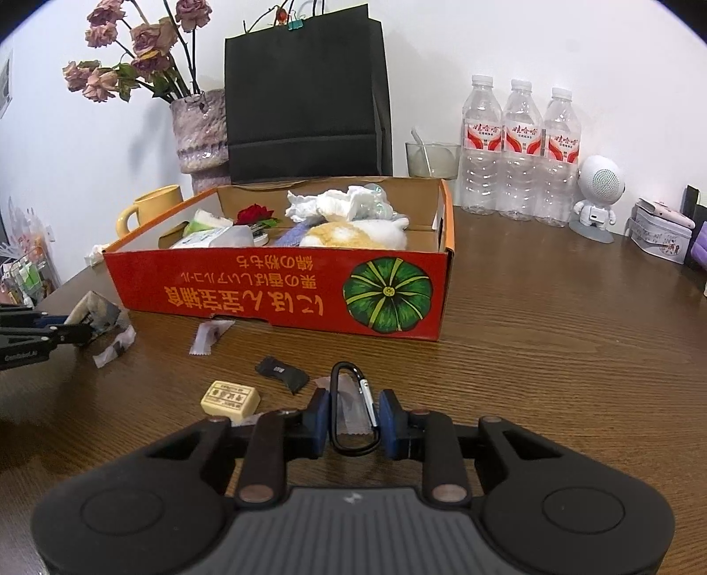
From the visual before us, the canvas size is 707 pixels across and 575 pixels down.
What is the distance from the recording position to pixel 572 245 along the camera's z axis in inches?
14.93

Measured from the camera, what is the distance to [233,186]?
1.404 feet

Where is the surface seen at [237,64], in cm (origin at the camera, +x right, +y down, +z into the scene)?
(-18.5, -40.1, 38.0)

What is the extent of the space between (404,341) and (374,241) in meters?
0.085

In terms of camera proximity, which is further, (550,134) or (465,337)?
(550,134)

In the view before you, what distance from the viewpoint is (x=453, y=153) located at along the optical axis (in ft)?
1.455

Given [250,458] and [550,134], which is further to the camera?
[550,134]

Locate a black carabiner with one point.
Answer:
[354,407]

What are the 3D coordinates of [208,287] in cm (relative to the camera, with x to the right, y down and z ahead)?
(-11.9, -2.5, 24.7)

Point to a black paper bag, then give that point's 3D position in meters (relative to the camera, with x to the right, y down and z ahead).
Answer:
(305, 97), at (-0.071, -0.317, 0.394)

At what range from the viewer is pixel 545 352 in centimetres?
21.6

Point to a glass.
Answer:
[431,159]

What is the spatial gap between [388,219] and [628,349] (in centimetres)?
27.9

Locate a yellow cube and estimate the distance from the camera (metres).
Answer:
(230, 397), 0.183 metres

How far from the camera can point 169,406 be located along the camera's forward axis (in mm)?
191

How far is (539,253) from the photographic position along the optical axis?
0.356 m

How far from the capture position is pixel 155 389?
20.4cm

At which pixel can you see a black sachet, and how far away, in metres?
(283, 373), 0.205 metres

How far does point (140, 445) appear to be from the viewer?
163mm

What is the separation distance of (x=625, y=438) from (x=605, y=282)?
0.226 meters

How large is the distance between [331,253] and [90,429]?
0.215 metres

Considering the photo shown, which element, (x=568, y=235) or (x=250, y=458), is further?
(x=568, y=235)
